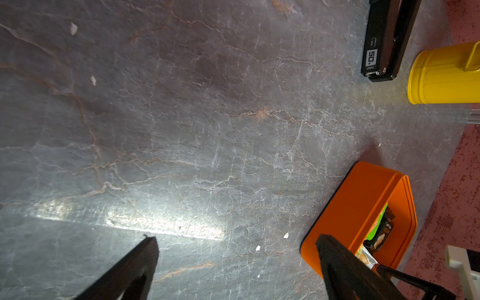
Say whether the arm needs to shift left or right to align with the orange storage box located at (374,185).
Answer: Going by the photo, right.
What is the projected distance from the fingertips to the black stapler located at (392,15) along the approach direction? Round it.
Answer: 20 cm ahead.
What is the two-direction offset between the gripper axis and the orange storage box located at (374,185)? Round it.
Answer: Shift 20 cm right and 7 cm down.
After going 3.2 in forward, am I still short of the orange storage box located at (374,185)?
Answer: Yes
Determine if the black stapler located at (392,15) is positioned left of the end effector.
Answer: No
